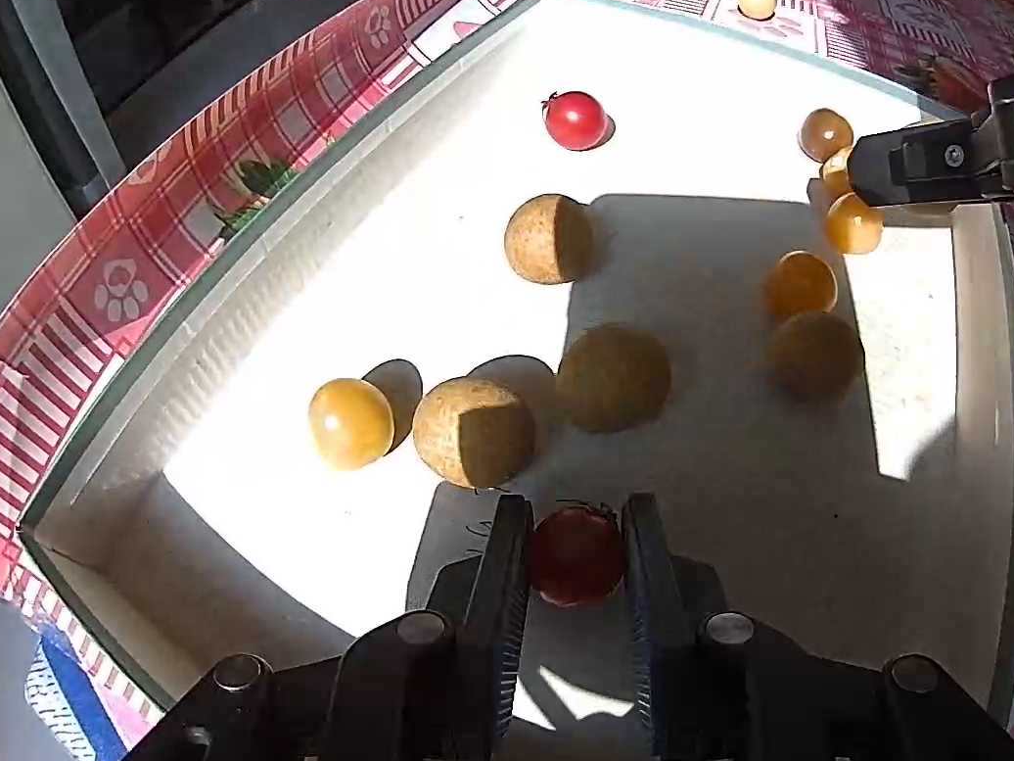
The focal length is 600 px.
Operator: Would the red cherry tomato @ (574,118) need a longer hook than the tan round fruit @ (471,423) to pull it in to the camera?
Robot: yes
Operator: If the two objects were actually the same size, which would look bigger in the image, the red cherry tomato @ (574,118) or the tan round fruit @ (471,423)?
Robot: the tan round fruit
